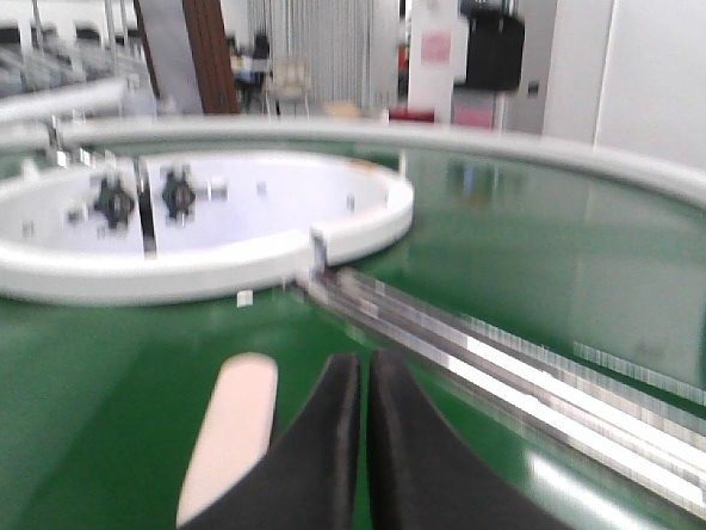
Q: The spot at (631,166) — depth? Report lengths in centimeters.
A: 114.9 cm
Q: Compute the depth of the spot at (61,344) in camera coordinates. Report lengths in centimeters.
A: 52.7 cm
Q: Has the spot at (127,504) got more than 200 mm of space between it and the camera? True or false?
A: True
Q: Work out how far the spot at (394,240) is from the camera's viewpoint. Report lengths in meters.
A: 0.806 m
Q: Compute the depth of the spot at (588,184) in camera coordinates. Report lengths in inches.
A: 44.9 in
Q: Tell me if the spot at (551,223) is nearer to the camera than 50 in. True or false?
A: True
